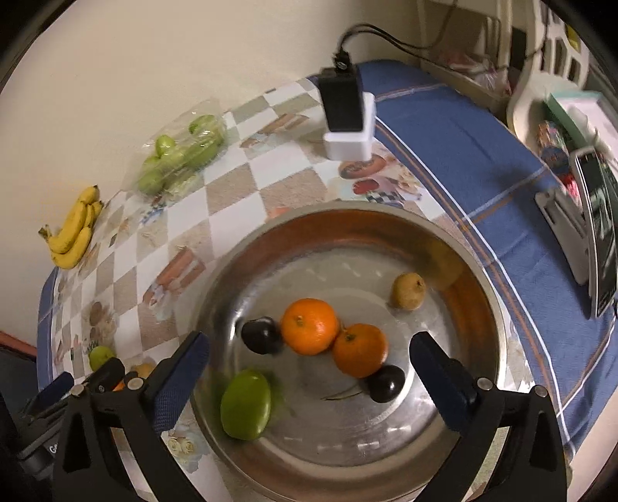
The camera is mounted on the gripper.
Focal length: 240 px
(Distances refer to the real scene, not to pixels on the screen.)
range point (439, 319) to point (265, 90): 45.0 cm
estimated depth of point (451, 138): 21.5 cm
lens-to-point (220, 416) distance: 13.9 cm
point (439, 319) camera range: 15.2 cm
point (494, 358) distance from viewpoint: 10.8 cm
point (213, 284)–point (494, 358) distance: 21.2 cm
